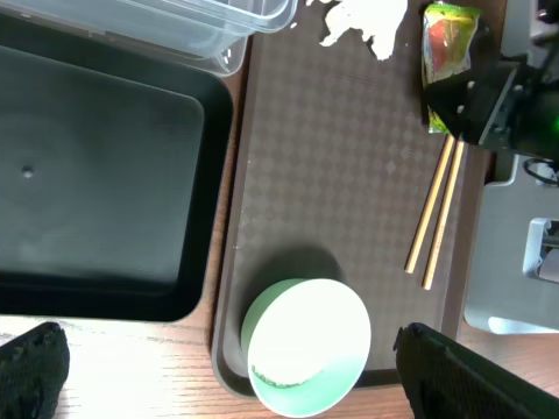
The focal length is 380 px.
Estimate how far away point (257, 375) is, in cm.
33.3
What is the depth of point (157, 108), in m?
0.301
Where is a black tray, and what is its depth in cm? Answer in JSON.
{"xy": [43, 139], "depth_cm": 27.3}
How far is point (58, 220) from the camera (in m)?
0.281
